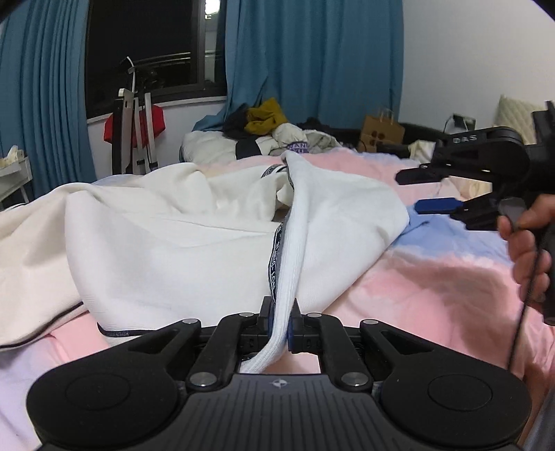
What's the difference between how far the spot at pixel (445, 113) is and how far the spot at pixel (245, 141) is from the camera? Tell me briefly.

It's 35 cm deeper.

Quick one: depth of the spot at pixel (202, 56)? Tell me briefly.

It's 153 cm away.

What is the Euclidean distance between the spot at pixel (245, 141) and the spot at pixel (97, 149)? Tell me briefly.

It comes to 113 cm.

